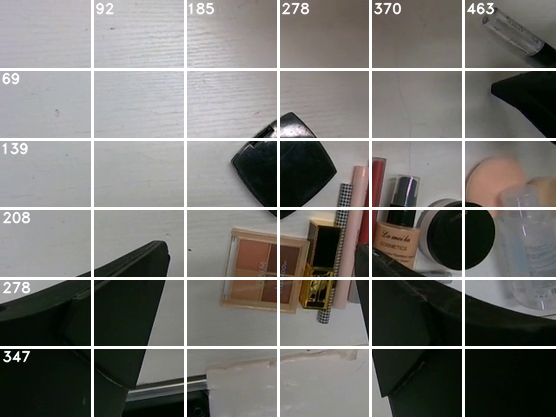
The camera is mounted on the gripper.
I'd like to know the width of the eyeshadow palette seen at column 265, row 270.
0.067m
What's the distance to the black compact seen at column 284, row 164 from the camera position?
0.269m
